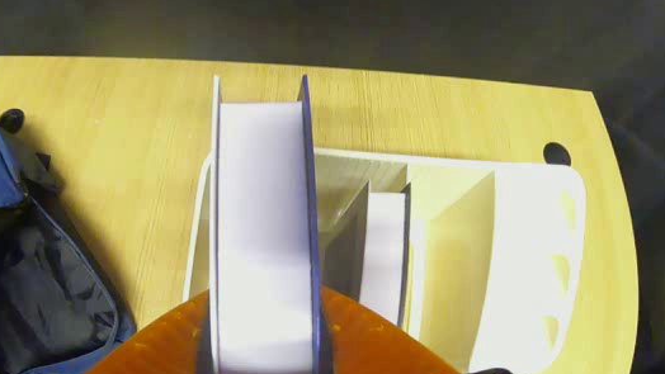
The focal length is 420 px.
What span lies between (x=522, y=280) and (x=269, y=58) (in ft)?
1.506

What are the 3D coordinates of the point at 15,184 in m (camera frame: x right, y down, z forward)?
(-0.334, 0.012, 0.342)

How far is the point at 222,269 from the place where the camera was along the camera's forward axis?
0.421 feet

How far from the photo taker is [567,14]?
0.389m

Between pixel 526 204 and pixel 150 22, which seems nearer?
pixel 526 204

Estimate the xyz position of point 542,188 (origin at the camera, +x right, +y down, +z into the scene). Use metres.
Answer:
(0.199, 0.010, 0.350)

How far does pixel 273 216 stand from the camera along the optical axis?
13.6 cm

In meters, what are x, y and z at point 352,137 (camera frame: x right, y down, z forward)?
(0.028, -0.075, 0.552)

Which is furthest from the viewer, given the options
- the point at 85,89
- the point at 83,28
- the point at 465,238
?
the point at 85,89

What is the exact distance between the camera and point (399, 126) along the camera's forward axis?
56.7 centimetres

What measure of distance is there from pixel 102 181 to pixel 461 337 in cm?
48.1

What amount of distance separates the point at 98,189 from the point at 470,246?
0.459 m

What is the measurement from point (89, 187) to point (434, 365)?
522 mm

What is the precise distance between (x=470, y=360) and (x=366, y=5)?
419mm

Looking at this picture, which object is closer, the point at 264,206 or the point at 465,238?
the point at 264,206

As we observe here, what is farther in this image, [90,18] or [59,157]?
[59,157]

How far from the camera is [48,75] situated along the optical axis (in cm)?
52.6

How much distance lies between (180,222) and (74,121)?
249 millimetres

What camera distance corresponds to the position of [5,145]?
0.347 m

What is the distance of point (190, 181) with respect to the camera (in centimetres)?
50.4

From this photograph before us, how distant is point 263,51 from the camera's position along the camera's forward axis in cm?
52.9

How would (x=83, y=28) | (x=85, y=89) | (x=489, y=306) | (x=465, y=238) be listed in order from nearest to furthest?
(x=489, y=306)
(x=465, y=238)
(x=83, y=28)
(x=85, y=89)

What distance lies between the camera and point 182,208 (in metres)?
0.489
